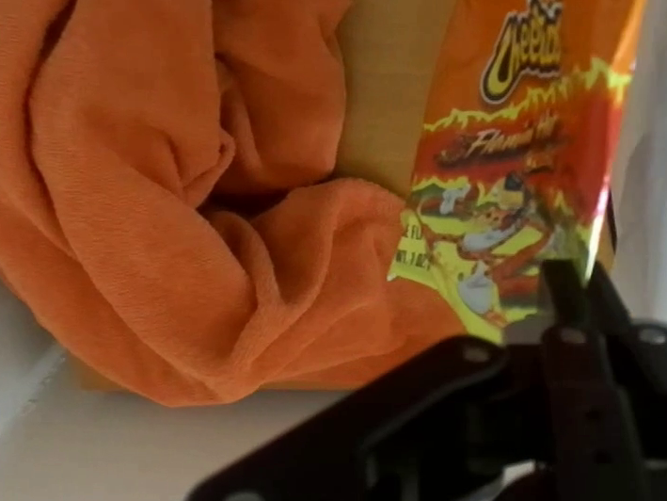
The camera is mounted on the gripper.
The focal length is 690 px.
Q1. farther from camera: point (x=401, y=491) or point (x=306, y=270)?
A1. Point (x=306, y=270).

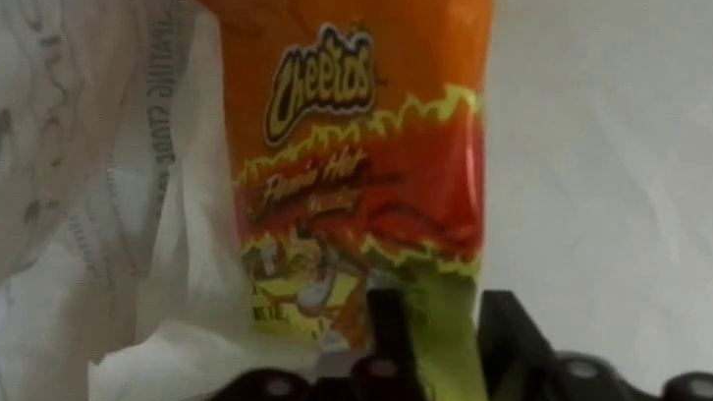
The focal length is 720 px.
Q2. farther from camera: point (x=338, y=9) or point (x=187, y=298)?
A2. Point (x=187, y=298).

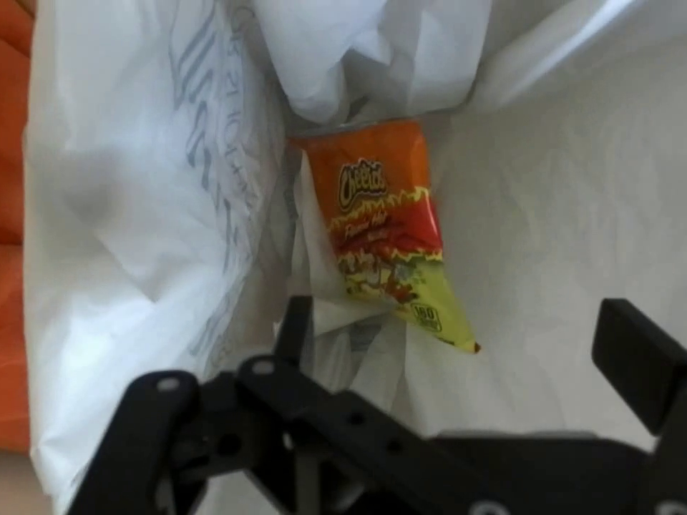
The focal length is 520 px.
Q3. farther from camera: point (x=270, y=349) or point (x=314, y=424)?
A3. Point (x=270, y=349).

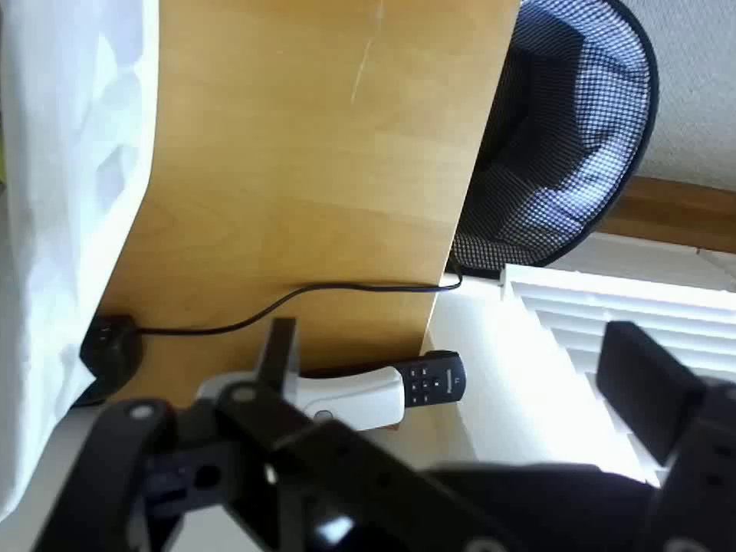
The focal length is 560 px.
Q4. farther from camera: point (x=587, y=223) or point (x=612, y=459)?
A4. Point (x=587, y=223).

